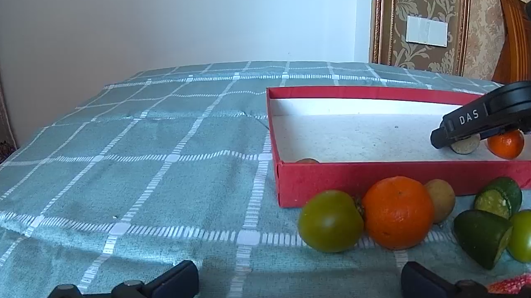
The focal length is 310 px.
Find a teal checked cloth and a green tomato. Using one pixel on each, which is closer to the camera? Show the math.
Teal checked cloth: pixel (123, 177), depth ≈ 23.6 cm
Green tomato: pixel (330, 220), depth ≈ 15.7 cm
Depths: 15.7 < 23.6
Closer: green tomato
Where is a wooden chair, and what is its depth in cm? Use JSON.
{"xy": [516, 40], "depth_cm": 88.4}
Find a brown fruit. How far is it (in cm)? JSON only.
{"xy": [440, 195], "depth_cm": 18.5}
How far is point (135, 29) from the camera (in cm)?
70.8
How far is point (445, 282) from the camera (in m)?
0.102
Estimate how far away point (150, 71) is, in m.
0.641
